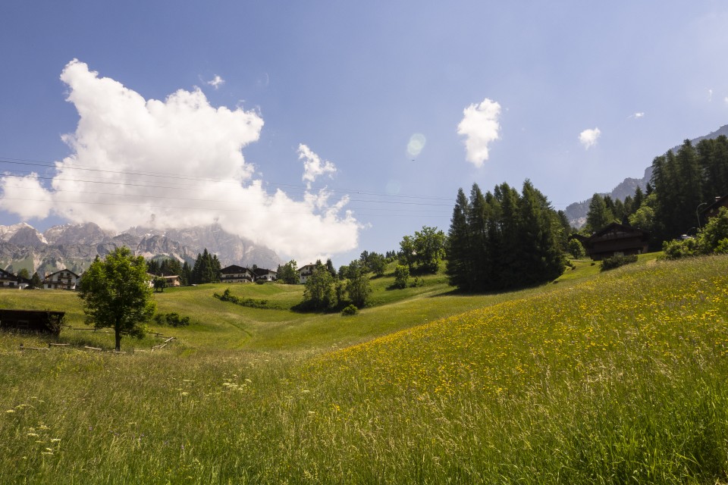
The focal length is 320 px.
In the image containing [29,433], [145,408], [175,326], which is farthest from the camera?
[175,326]

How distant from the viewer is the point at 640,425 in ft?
10.0

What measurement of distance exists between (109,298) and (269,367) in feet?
76.4

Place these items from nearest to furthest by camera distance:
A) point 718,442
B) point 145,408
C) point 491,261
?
1. point 718,442
2. point 145,408
3. point 491,261

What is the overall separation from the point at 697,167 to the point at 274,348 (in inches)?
4173

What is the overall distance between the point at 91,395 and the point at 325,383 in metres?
6.26

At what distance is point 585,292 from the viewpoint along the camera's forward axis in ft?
59.3

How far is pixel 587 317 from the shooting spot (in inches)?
456

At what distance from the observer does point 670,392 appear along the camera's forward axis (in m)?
3.61

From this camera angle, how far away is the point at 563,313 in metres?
13.7

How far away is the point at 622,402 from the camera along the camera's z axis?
12.3 ft

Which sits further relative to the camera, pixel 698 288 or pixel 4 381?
pixel 698 288

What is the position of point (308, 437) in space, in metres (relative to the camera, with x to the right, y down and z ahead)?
(-0.93, 3.25, 5.29)

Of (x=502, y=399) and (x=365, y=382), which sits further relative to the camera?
(x=365, y=382)

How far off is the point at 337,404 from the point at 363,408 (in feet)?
2.79

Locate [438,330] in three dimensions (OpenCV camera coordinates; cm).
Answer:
(443, 524, 1888)

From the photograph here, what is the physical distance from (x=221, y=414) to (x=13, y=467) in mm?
3376

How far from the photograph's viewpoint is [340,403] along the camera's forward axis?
26.6ft

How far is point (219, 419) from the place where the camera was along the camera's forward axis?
6.78m

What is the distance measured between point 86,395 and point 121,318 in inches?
1039

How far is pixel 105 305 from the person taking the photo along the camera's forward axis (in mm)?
28859

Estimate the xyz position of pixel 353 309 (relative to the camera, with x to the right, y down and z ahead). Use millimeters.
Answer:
(-2003, 13130, 62219)
